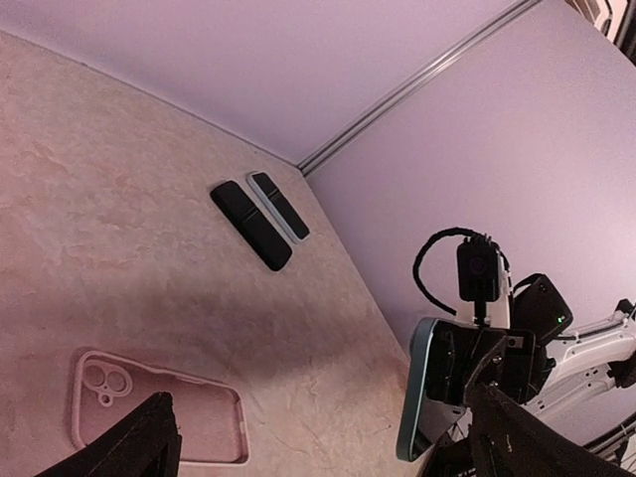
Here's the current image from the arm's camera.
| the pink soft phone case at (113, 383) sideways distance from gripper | 15.1 centimeters to the left. |
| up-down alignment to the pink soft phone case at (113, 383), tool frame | 10.1 centimeters down. |
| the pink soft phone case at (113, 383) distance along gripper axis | 8.3 centimeters. |
